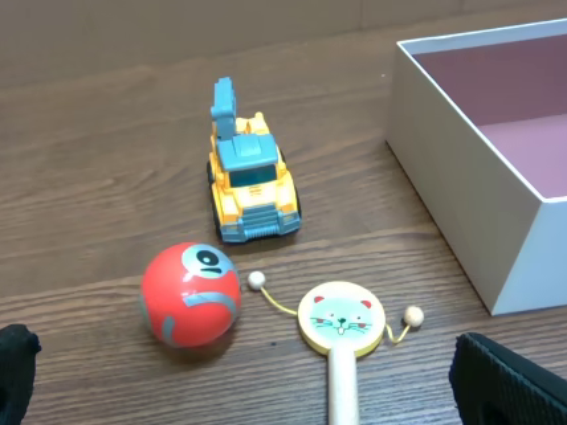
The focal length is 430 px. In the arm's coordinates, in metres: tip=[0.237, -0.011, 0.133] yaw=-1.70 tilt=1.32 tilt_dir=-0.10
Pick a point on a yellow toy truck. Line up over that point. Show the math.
Yellow toy truck: pixel (249, 184)
Spot straight below the gripper: below the image
Offset right in the image ≈ -0.008 m
Offset up in the image ≈ 0.178 m
Image right, in the arm's axes = (cos(yaw), sin(yaw)) = (cos(-1.70), sin(-1.70)) = (-0.129, -0.992)
Image up, in the arm's axes = (-sin(yaw), cos(yaw)) = (0.992, -0.129)
Move = offset right × image right + offset up × image up = -0.008 × (-0.129, -0.992) + 0.178 × (0.992, -0.129) = (0.178, -0.015) m
Goal = tip + move = (0.237, -0.011) + (0.178, -0.015) = (0.415, -0.026) m
Length of the move = √(0.178² + (-0.015)²) = 0.179 m
Lined up before moving (within 0.02 m)? 0.179 ≥ 0.02, so no
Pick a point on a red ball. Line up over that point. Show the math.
Red ball: pixel (191, 295)
Spot straight below the gripper: below the image
Offset right in the image ≈ -0.037 m
Offset up in the image ≈ 0.086 m
Image right, in the arm's axes = (cos(yaw), sin(yaw)) = (cos(-1.70), sin(-1.70)) = (-0.129, -0.992)
Image up, in the arm's axes = (-sin(yaw), cos(yaw)) = (0.992, -0.129)
Move = offset right × image right + offset up × image up = -0.037 × (-0.129, -0.992) + 0.086 × (0.992, -0.129) = (0.090, 0.026) m
Goal = tip + move = (0.237, -0.011) + (0.090, 0.026) = (0.327, 0.015) m
Length of the move = √(0.090² + 0.026²) = 0.094 m
Lined up before moving (within 0.02 m)? 0.094 ≥ 0.02, so no
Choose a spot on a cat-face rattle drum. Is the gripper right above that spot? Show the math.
Cat-face rattle drum: pixel (342, 327)
Spot straight below the gripper: below the image
Offset right in the image ≈ 0.043 m
Offset up in the image ≈ 0.088 m
Image right, in the arm's axes = (cos(yaw), sin(yaw)) = (cos(-1.70), sin(-1.70)) = (-0.129, -0.992)
Image up, in the arm's axes = (-sin(yaw), cos(yaw)) = (0.992, -0.129)
Move = offset right × image right + offset up × image up = 0.043 × (-0.129, -0.992) + 0.088 × (0.992, -0.129) = (0.082, -0.054) m
Goal = tip + move = (0.237, -0.011) + (0.082, -0.054) = (0.319, -0.065) m
Length of the move = √(0.082² + (-0.054)²) = 0.098 m
Lined up (within 0.02 m)? 0.098 ≥ 0.02, so no
